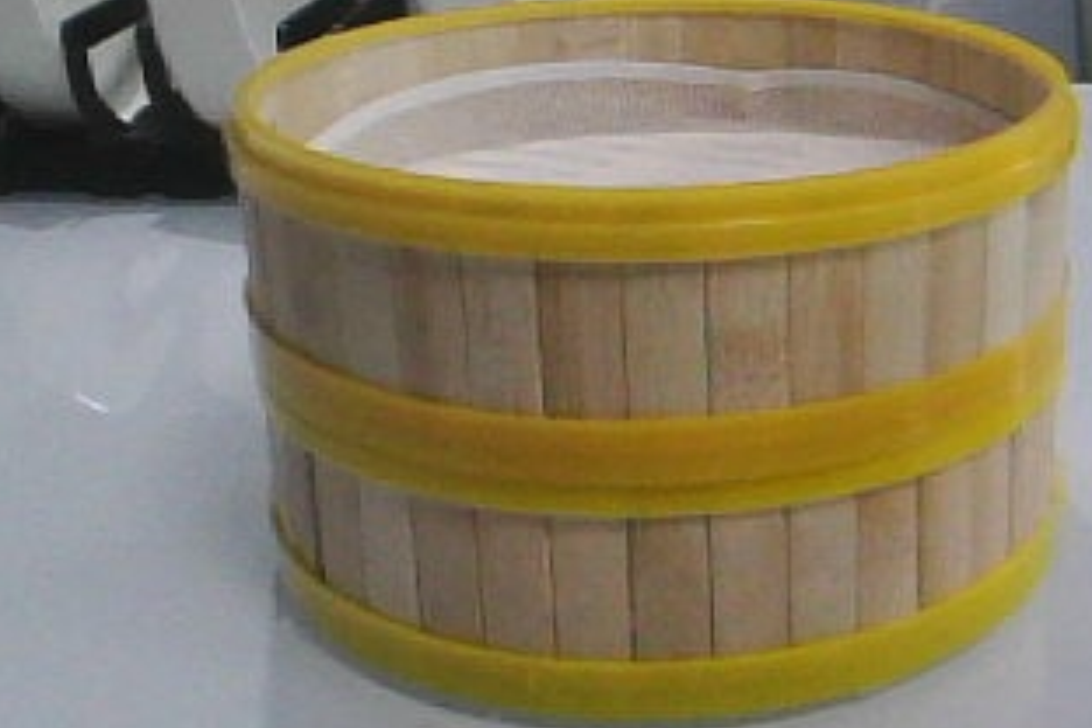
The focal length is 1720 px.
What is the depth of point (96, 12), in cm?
85.2
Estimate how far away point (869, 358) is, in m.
0.382
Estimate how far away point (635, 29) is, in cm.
55.2
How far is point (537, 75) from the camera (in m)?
0.546
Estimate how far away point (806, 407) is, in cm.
37.9
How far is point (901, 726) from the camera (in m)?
0.407
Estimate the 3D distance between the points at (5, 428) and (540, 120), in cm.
20.2
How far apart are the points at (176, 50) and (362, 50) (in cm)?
27.4
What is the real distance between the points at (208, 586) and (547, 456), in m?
0.145
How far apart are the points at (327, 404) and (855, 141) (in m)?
0.204
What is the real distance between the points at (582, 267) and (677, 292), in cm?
2.0
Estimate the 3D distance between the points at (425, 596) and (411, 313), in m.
0.071
